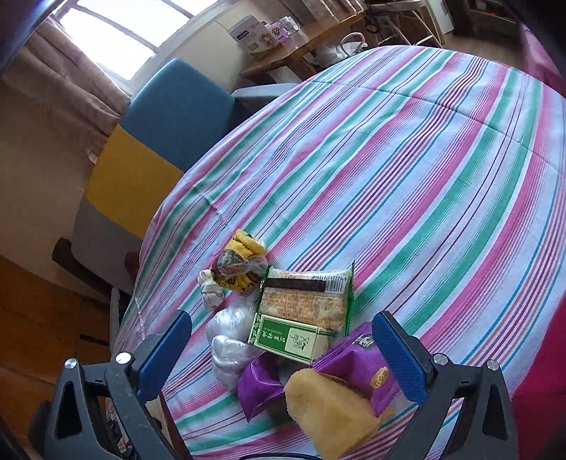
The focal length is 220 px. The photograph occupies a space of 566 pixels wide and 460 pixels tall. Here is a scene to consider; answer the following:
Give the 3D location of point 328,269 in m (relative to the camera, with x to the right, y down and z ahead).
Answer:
(0.044, 0.021, 0.202)

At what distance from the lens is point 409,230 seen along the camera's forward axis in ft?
0.54

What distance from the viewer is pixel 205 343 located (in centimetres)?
26.8

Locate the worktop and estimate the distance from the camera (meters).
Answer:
[406, 149], 0.191 meters

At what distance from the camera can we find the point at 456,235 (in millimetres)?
133

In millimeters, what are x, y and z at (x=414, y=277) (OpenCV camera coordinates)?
(104, 24, 147)

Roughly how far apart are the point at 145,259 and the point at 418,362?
0.52 m

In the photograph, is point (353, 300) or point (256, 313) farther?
point (256, 313)

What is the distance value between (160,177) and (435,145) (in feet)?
3.01

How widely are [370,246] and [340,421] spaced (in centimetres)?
14.4

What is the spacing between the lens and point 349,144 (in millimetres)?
244

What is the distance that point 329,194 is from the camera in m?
0.23

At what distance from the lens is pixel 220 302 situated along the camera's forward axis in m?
0.27

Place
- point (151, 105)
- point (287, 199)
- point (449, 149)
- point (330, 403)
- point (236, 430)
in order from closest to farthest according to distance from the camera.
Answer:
1. point (330, 403)
2. point (449, 149)
3. point (236, 430)
4. point (287, 199)
5. point (151, 105)

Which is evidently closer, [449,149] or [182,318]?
[182,318]

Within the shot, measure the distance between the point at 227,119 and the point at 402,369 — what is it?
0.93 meters

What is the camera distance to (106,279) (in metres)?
0.90

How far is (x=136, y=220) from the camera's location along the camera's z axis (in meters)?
0.82
